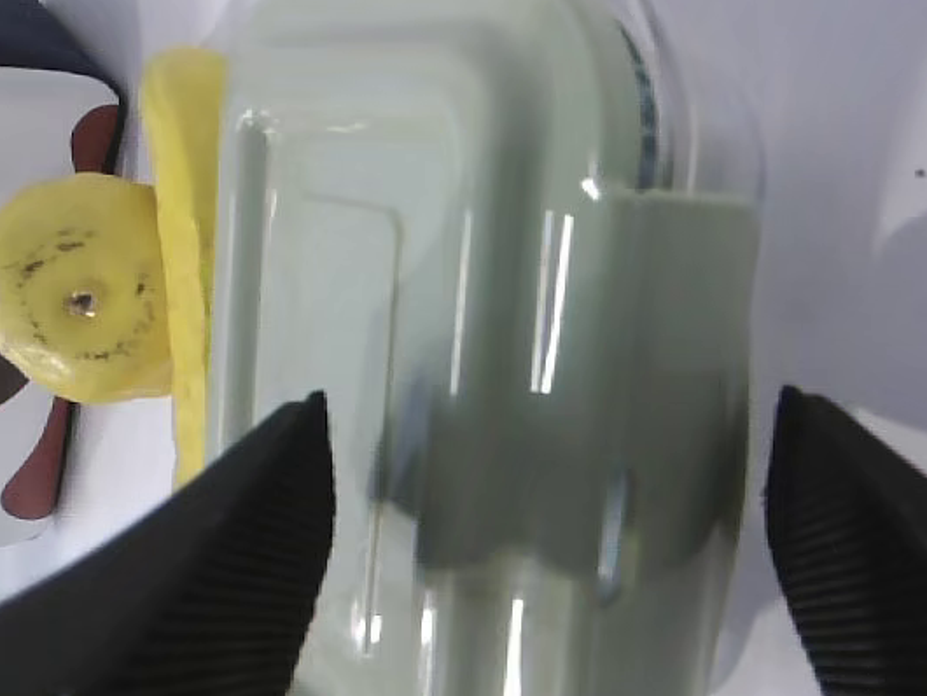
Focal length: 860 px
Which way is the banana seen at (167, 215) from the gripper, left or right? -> I'm going with left.
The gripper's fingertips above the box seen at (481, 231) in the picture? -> No.
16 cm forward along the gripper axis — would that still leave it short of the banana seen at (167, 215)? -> no
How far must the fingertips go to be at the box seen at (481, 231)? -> Close to 4 cm.
